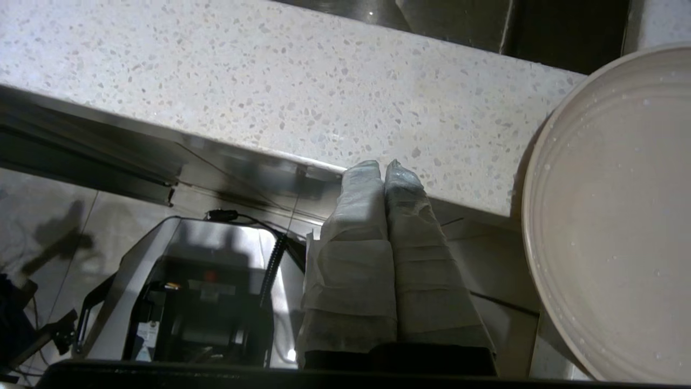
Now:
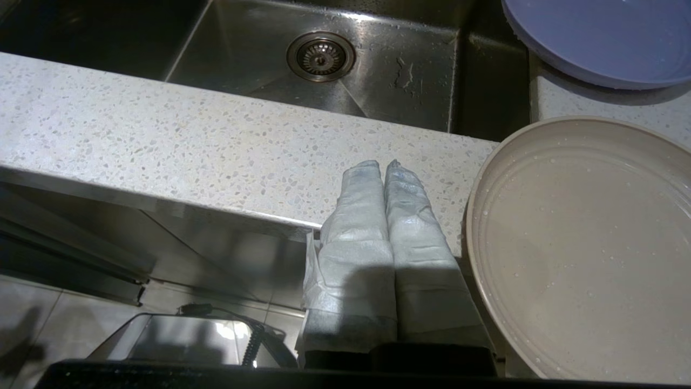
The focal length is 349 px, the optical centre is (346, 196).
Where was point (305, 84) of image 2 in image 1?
out of view
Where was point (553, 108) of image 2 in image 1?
[661, 26]
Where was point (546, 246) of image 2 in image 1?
[615, 211]
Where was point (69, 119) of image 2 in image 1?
[52, 22]
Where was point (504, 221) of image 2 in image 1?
[568, 178]
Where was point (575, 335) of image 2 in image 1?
[629, 314]
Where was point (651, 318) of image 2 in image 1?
out of view
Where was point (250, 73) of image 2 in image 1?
out of view
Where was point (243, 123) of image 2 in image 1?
[257, 35]
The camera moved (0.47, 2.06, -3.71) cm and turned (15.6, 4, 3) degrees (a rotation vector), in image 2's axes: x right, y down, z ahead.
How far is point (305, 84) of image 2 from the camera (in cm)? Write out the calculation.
Match in image 1: out of view, so can't triangulate
Depth ≈ 56.3 cm
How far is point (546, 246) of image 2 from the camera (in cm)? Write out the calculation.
Match in image 1: (615, 211)
Lens distortion: small
With the camera's turn undone = (615, 211) rotated by (-15.6, -4, -3) degrees = (591, 293)
Parallax in y = 293 - 246 = 47 px
Pixels from centre = 293 - 196 = 97 px
Depth = (focal length * move down - pixels from centre * move ahead) / parallax = (349 * 2.06 - 97 * (-3.71)) / 47 = (718.94 - (-359.87)) / 47 = 1078.81 / 47 = 23.0 cm
